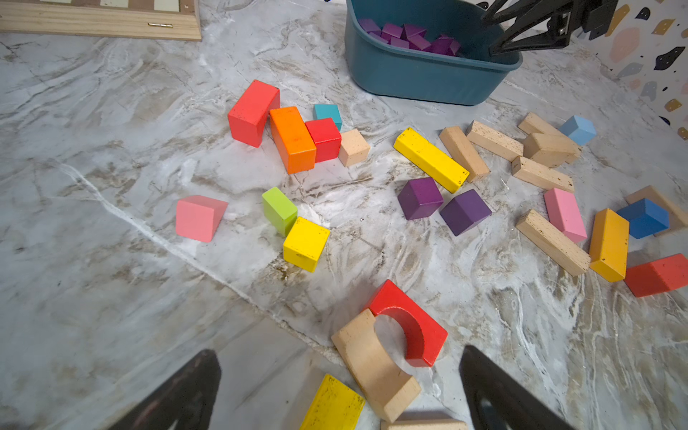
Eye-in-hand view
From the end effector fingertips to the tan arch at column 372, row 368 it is 9.7 cm.
